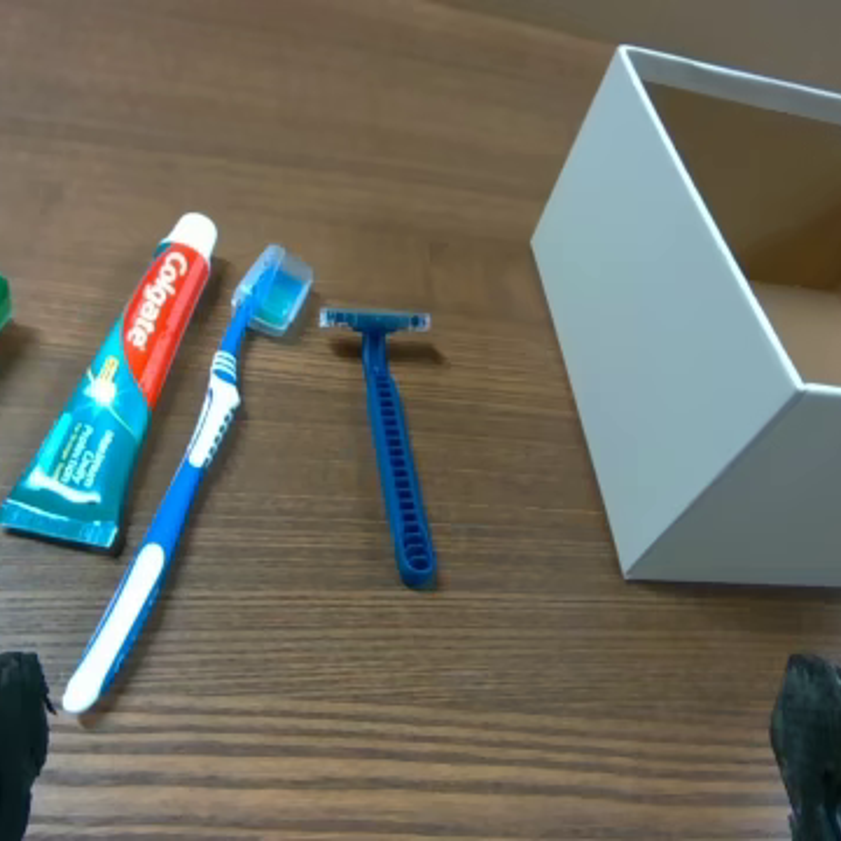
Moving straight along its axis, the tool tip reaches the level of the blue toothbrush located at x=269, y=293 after 217 mm.
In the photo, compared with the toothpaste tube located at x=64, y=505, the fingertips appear lower.
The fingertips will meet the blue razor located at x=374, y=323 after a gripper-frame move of 16 mm left, 23 mm down and 210 mm forward.
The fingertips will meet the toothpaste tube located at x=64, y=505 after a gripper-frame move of 103 mm left, 47 mm down and 117 mm forward.
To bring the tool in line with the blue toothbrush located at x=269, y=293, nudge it left.
